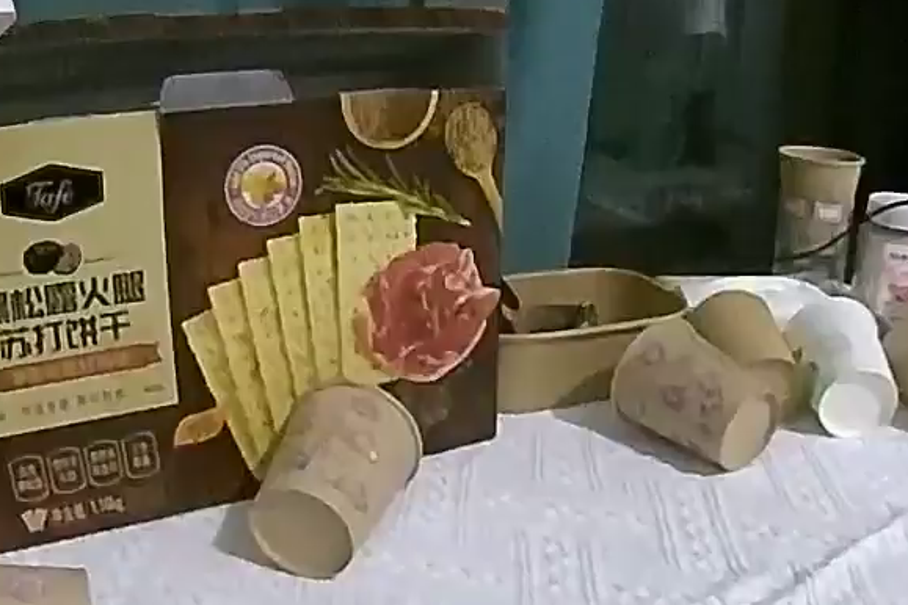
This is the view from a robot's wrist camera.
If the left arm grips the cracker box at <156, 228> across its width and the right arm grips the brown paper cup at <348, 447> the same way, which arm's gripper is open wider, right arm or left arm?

left arm

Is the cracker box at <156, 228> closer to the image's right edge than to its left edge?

no

